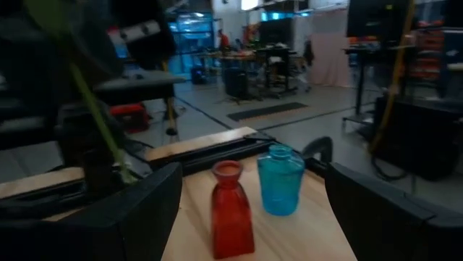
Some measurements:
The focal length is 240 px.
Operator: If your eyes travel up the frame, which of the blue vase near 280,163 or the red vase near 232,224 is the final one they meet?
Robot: The blue vase.
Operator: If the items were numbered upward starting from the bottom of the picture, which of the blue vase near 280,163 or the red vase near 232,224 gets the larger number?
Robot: The blue vase.
